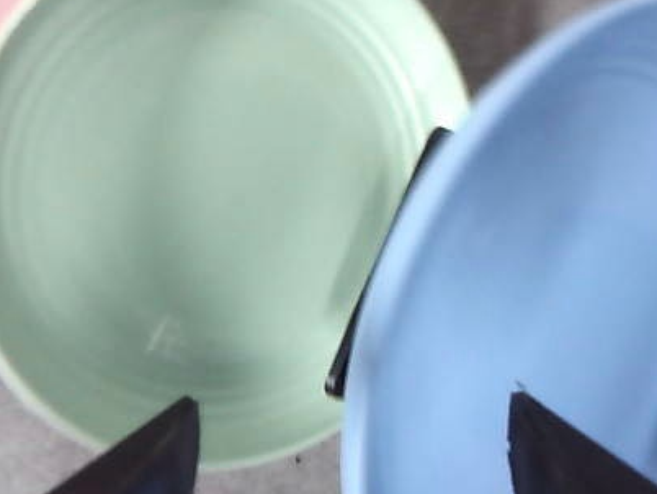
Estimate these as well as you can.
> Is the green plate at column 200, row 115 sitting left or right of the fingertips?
left
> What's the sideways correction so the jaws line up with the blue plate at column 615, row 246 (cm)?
right 7.8cm
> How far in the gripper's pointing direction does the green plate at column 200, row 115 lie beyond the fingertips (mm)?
174mm
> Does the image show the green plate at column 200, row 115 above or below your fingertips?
above
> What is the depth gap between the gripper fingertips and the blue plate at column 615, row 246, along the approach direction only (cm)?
9.9cm
